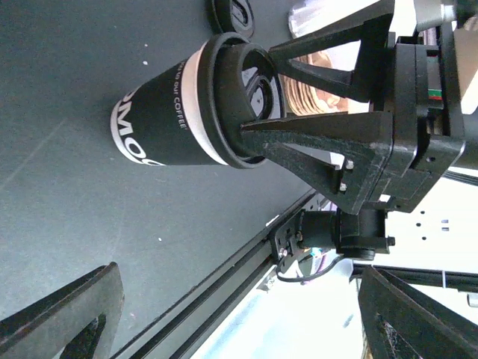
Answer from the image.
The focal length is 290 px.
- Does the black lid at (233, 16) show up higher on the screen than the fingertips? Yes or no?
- Yes
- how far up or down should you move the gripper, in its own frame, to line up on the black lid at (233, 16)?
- 10.0 centimeters up
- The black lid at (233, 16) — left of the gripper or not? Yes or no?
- Yes
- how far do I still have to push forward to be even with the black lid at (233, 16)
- 33.5 centimeters
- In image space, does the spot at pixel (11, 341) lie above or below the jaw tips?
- Below
